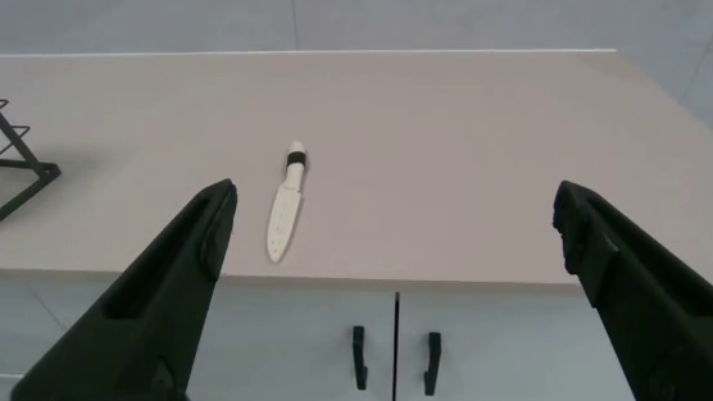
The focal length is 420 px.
Depth-wise, which is further back, the cabinet doors @ [396, 356] or the surface at [640, 332]?
Answer:
cabinet doors @ [396, 356]
Depth-wise, which is further back, the surface at [650, 336] or the surface at [496, 335]?
Answer:
surface at [496, 335]
Depth-wise, which is further back, the surface at [472, 72] or the surface at [502, 328]?
Answer:
surface at [472, 72]
